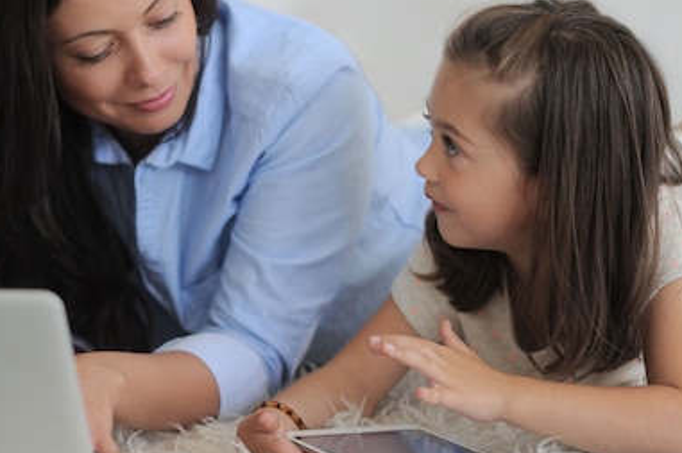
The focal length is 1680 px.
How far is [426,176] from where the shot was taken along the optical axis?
1532mm

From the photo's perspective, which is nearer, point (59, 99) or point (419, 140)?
point (59, 99)

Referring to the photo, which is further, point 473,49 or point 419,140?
point 419,140

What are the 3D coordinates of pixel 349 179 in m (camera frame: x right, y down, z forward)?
(0.01, -0.05, 1.80)

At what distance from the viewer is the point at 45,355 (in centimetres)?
115

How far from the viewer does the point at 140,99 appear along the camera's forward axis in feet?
5.46

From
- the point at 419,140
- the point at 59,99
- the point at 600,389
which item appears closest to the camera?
the point at 600,389

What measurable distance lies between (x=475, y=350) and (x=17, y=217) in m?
0.50

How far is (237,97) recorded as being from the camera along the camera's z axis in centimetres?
179

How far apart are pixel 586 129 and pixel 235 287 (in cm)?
44

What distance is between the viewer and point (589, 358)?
1558mm

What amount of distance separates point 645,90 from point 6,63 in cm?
62

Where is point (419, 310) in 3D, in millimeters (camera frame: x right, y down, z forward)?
(79, 84, 1686)

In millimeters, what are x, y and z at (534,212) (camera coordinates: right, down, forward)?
(177, -13, 1544)

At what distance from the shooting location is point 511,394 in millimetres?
1443

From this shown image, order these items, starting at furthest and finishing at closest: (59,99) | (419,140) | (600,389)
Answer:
(419,140)
(59,99)
(600,389)

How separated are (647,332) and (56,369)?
600 millimetres

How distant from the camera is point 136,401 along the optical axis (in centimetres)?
157

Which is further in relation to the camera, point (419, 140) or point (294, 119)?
point (419, 140)

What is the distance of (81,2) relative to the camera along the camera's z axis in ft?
5.21

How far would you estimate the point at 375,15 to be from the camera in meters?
3.49

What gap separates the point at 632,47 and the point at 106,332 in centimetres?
66

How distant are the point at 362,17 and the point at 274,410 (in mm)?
2076
